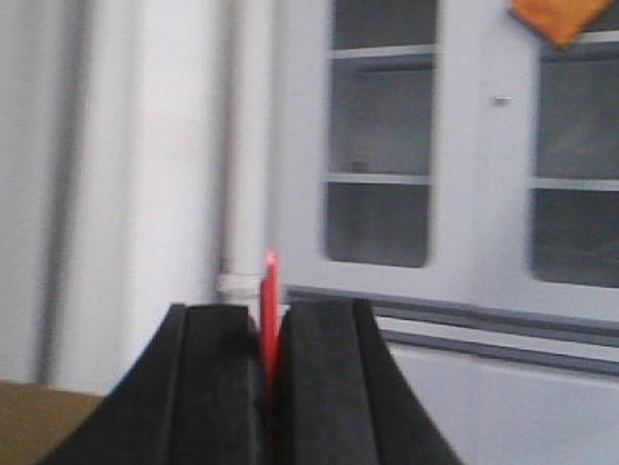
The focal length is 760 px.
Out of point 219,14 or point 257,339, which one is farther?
point 219,14

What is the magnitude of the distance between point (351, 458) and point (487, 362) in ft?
4.939

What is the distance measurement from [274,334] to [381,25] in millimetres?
1569

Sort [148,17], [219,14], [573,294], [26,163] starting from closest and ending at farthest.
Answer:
[26,163] < [573,294] < [148,17] < [219,14]

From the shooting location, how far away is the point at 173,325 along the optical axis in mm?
103

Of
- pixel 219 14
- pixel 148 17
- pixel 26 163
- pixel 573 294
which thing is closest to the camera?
pixel 26 163

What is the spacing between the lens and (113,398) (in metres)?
0.089

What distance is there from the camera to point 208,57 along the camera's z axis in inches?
65.34

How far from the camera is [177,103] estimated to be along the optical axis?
1.595 meters

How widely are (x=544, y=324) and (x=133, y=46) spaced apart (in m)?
0.955

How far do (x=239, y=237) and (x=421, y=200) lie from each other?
0.439 metres

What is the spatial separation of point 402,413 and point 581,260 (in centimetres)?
141.0

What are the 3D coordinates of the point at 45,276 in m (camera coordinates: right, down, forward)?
(-0.478, 0.080, 1.373)

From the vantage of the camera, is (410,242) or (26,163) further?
(410,242)

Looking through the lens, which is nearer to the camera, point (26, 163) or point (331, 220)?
point (26, 163)

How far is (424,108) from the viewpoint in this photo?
1554 millimetres

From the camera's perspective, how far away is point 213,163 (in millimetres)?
1691

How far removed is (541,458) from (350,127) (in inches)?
29.25

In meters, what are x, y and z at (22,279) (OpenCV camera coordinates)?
(-0.506, 0.083, 1.334)

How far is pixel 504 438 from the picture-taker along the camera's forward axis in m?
1.525

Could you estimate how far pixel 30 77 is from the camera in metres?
1.320

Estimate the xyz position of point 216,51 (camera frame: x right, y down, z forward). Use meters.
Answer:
(-0.209, -0.407, 1.677)

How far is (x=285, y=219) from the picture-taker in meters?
1.743
